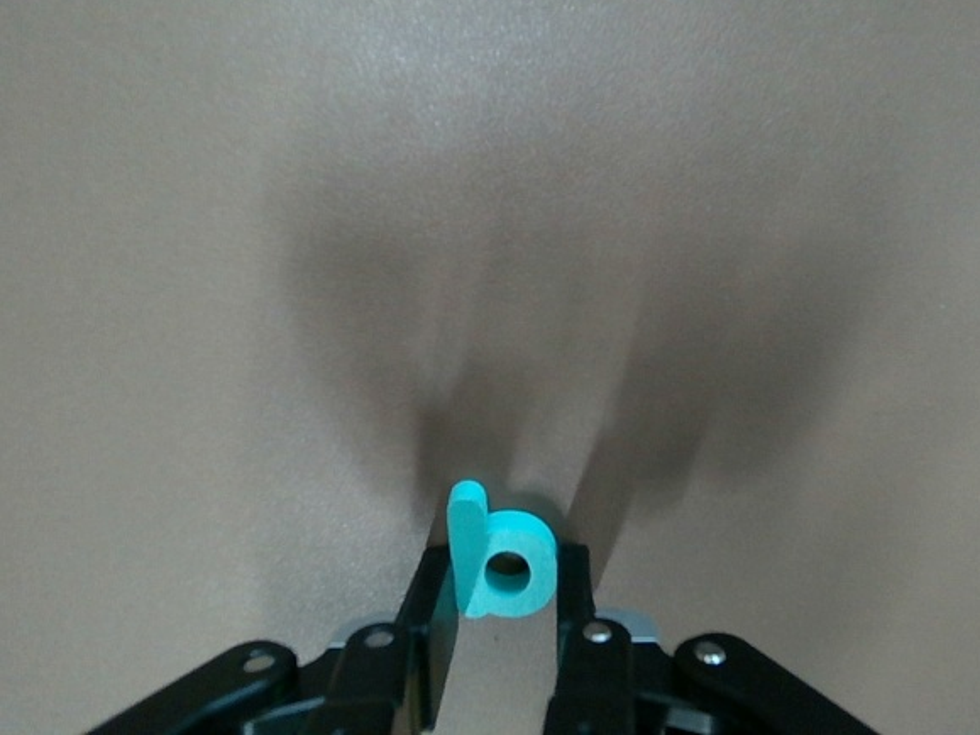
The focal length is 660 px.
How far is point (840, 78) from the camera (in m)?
0.130
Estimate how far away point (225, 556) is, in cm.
15.4
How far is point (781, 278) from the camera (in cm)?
14.1
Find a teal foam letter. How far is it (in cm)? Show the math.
Pixel: (479, 536)
Edges: (450, 550), (555, 546)
Apparent size = √((555 − 450)² + (550 − 546)²) = 105 px
Actual size ≈ 2.4 cm
Depth = focal length × actual size ÷ apparent size = 660 × 2.4 ÷ 105 = 15.1 cm
